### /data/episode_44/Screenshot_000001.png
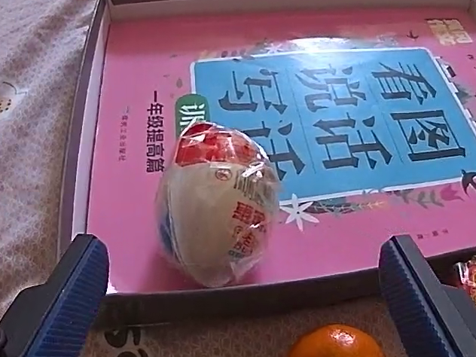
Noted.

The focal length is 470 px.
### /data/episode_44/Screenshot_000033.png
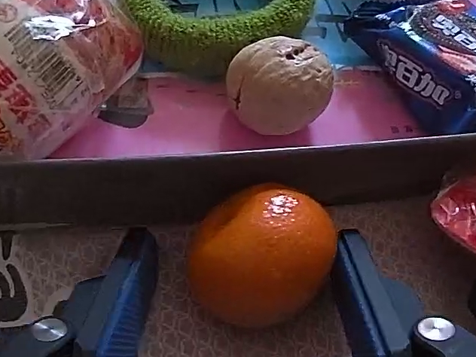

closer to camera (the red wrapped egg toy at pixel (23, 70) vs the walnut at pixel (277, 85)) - The red wrapped egg toy
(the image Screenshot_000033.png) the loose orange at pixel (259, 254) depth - 101 mm
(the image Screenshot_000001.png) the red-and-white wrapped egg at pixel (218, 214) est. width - 47 mm
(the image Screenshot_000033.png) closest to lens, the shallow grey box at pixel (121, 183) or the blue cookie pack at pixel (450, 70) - The shallow grey box
